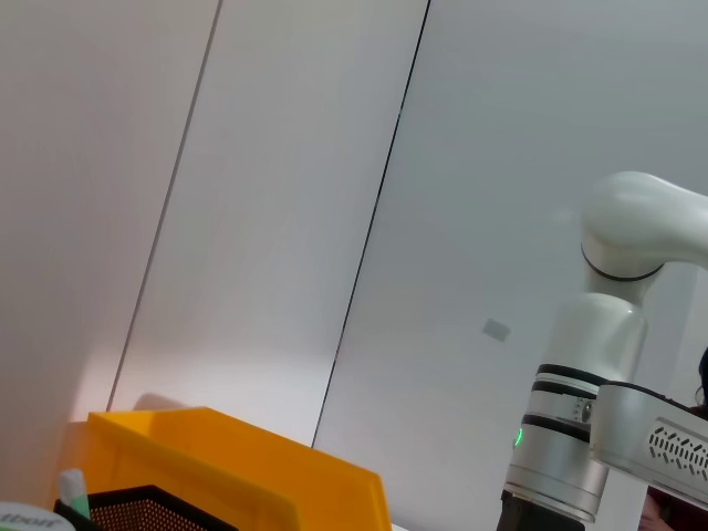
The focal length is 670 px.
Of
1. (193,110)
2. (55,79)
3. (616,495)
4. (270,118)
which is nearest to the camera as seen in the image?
(55,79)

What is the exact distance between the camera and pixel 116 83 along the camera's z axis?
0.48 m

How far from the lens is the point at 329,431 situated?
895mm

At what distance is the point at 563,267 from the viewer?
2.687 ft

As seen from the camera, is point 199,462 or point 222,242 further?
point 222,242

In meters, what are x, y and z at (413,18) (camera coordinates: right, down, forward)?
(0.088, -0.331, 0.897)

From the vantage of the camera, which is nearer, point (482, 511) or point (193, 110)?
point (193, 110)

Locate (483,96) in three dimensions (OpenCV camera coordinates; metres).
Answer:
(0.180, -0.226, 0.889)

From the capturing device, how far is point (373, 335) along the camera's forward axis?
35.19 inches

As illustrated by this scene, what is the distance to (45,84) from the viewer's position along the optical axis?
0.43 meters

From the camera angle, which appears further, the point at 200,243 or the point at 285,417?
the point at 285,417

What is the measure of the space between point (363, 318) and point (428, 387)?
0.13 m

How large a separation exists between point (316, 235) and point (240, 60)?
24.6 cm

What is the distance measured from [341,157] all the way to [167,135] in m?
0.30

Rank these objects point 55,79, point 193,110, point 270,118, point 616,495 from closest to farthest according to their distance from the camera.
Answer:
point 55,79 < point 193,110 < point 270,118 < point 616,495

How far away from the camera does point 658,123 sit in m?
0.81

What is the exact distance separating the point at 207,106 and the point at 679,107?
561mm

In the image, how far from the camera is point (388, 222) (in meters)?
0.91

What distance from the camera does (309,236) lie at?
768mm

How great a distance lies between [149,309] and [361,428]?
411 mm

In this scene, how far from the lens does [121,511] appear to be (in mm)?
395

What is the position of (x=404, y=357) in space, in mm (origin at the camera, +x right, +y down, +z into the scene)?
(75, 116, 873)
